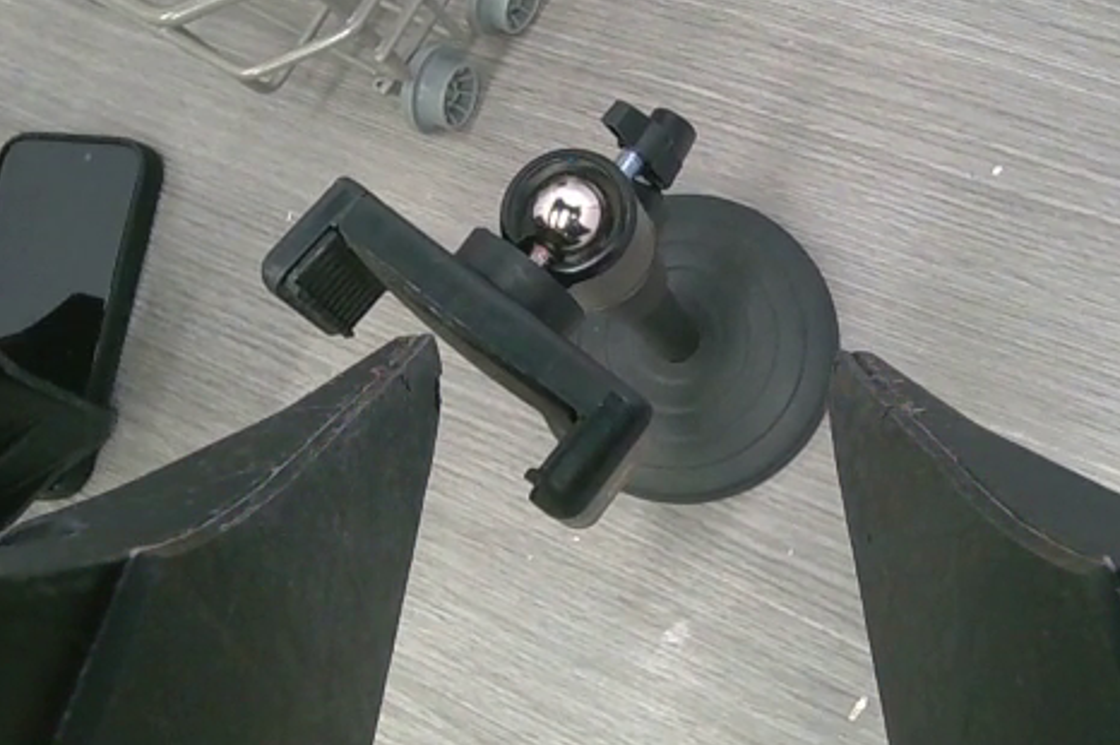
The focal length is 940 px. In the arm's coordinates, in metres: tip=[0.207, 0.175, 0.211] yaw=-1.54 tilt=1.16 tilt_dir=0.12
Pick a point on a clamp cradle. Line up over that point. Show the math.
Clamp cradle: pixel (678, 404)
Going straight down, the gripper lands at: (642, 381)
Offset right in the image ≈ -0.020 m, after correcting for the viewing angle (in raw pixels, the point is right of the landing spot)
Offset up in the image ≈ 0.018 m, after correcting for the viewing angle (in raw pixels, the point is below the landing spot)
Image right, in the arm's axes = (cos(yaw), sin(yaw)) = (cos(-1.54), sin(-1.54)) = (0.031, -1.000)
Image up, in the arm's axes = (-sin(yaw), cos(yaw)) = (1.000, 0.031)
Move = offset right × image right + offset up × image up = -0.020 × (0.031, -1.000) + 0.018 × (1.000, 0.031) = (0.017, 0.021) m
Goal = tip + move = (0.207, 0.175) + (0.017, 0.021) = (0.224, 0.196) m
Length of the move = √(0.017² + 0.021²) = 0.027 m
Lined up to begin with (within 0.02 m)? 0.027 ≥ 0.02, so no
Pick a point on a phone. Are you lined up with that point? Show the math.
Phone: pixel (63, 224)
Going straight down, the gripper lands at: (642, 381)
Offset right in the image ≈ -0.280 m
Offset up in the image ≈ 0.096 m
Image right, in the arm's axes = (cos(yaw), sin(yaw)) = (cos(-1.54), sin(-1.54)) = (0.031, -1.000)
Image up, in the arm's axes = (-sin(yaw), cos(yaw)) = (1.000, 0.031)
Move = offset right × image right + offset up × image up = -0.280 × (0.031, -1.000) + 0.096 × (1.000, 0.031) = (0.087, 0.283) m
Goal = tip + move = (0.207, 0.175) + (0.087, 0.283) = (0.294, 0.458) m
Length of the move = √(0.087² + 0.283²) = 0.296 m
Lined up (within 0.02 m)? 0.296 ≥ 0.02, so no
